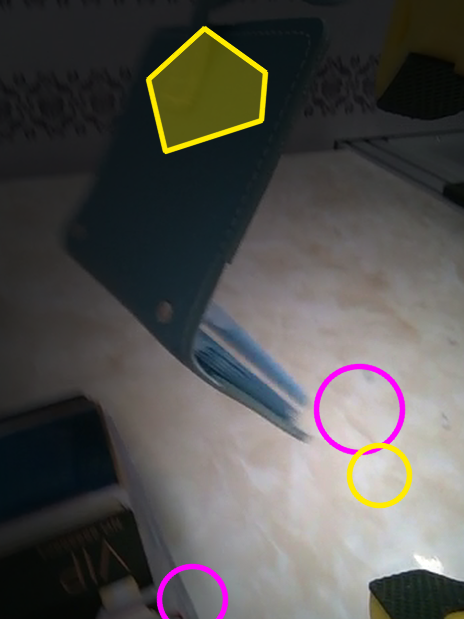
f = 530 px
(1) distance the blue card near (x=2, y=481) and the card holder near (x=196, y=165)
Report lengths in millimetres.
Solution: ~115 millimetres.
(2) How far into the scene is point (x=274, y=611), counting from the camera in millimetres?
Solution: ~191 millimetres.
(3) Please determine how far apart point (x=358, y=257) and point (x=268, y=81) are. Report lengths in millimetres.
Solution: ~323 millimetres.
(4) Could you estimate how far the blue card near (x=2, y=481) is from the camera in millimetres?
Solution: ~160 millimetres.
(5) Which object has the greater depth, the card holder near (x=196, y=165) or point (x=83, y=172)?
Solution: Point (x=83, y=172).
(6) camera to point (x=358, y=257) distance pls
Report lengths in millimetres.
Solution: ~451 millimetres.
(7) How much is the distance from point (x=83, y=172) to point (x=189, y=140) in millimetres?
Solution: ~543 millimetres.
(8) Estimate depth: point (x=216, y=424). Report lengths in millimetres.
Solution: ~277 millimetres.
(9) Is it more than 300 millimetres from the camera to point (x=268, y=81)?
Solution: No.
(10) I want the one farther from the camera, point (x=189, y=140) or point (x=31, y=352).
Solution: Point (x=31, y=352).
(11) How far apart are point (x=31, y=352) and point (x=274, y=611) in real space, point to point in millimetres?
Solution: ~218 millimetres.
